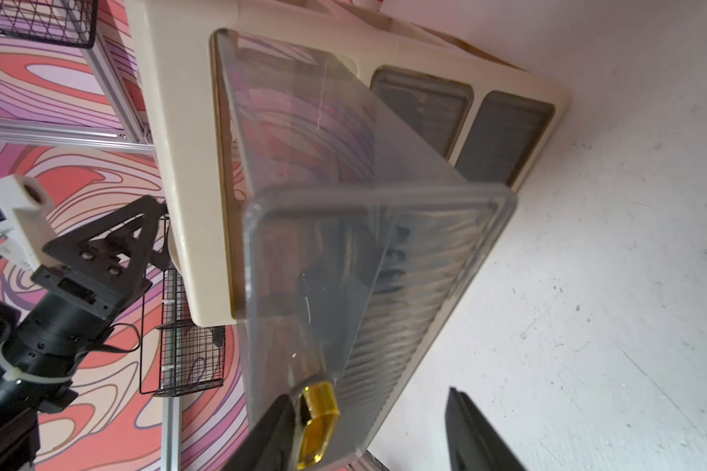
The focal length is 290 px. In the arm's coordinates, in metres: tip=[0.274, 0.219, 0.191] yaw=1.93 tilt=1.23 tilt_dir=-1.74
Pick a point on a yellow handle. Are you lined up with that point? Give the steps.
Yellow handle: pixel (315, 429)
Where the gripper would land, going straight down: (681, 344)
Gap right in the picture ≈ -0.009 m
Gap up in the picture ≈ -0.006 m
Picture right, in the arm's axes = (cos(yaw), sin(yaw)) = (cos(1.93), sin(1.93)) = (-0.352, 0.936)
Picture up, in the arm's axes = (-sin(yaw), cos(yaw)) = (-0.936, -0.352)
Move = gap right · picture right + gap up · picture up = -0.009 · (-0.352, 0.936) + (-0.006) · (-0.936, -0.352) = (0.009, -0.006) m
Goal = tip + move = (0.274, 0.219) + (0.009, -0.006) = (0.283, 0.213) m
Length of the move = √(0.009² + (-0.006)²) = 0.011 m
Lined up (within 0.02 m)? 0.011 < 0.02, so yes
